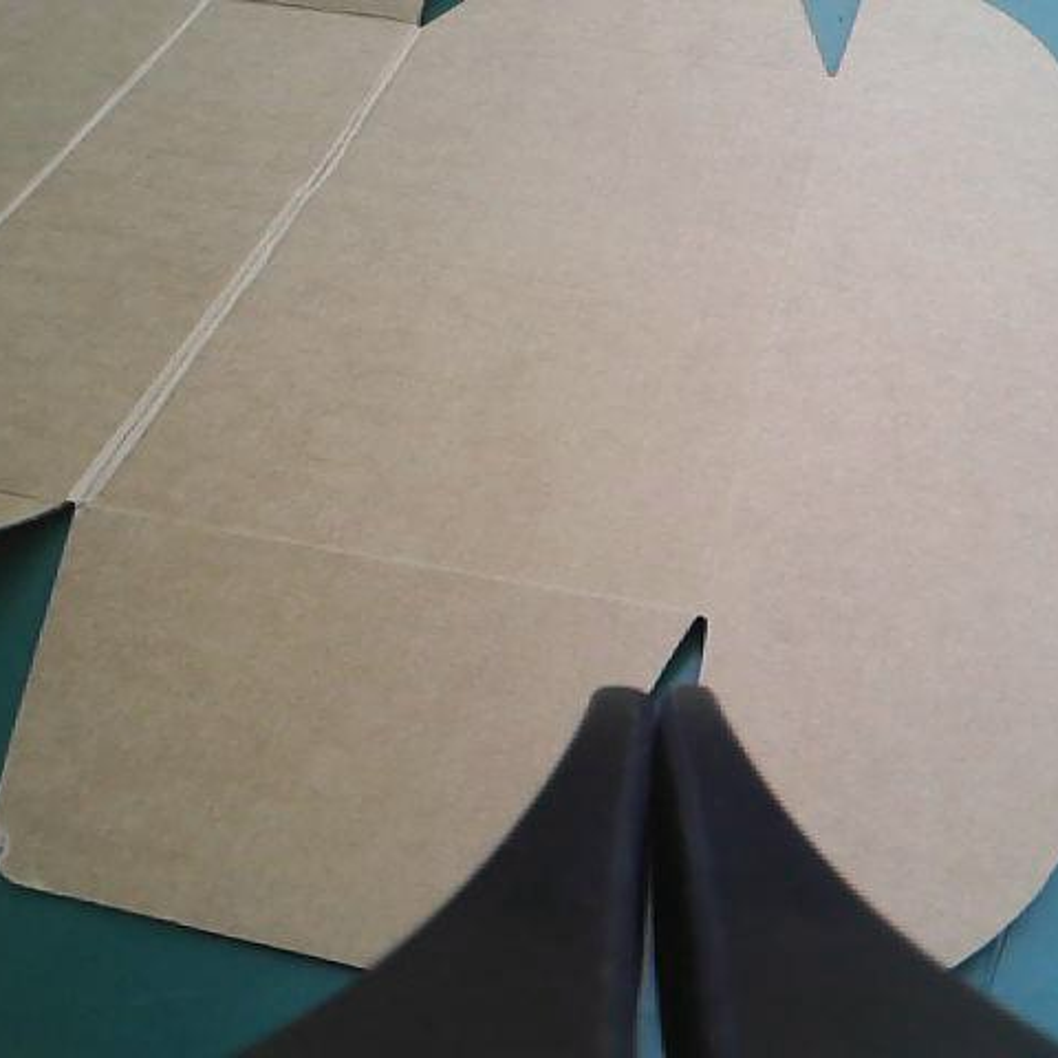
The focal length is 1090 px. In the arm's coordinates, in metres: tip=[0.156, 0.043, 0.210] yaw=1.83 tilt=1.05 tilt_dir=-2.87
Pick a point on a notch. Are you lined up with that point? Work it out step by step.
Notch: pixel (693, 640)
Going straight down, the gripper lands at: (656, 1043)
Error right in the picture ≈ 0.010 m
Error up in the picture ≈ 0.095 m
Picture right, in the arm's axes = (cos(yaw), sin(yaw)) = (cos(1.83), sin(1.83)) = (-0.256, 0.967)
Picture up, in the arm's axes = (-sin(yaw), cos(yaw)) = (-0.967, -0.256)
Move = error right × picture right + error up × picture up = 0.010 × (-0.256, 0.967) + 0.095 × (-0.967, -0.256) = (-0.094, -0.015) m
New position = tip + move = (0.156, 0.043) + (-0.094, -0.015) = (0.062, 0.028) m
Length of the move = √((-0.094)² + (-0.015)²) = 0.095 m
Lined up (within 0.02 m)? 0.095 ≥ 0.02, so no
